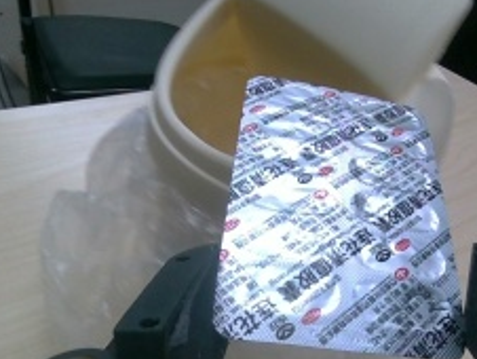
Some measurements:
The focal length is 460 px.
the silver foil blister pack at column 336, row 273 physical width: 4.9 centimeters
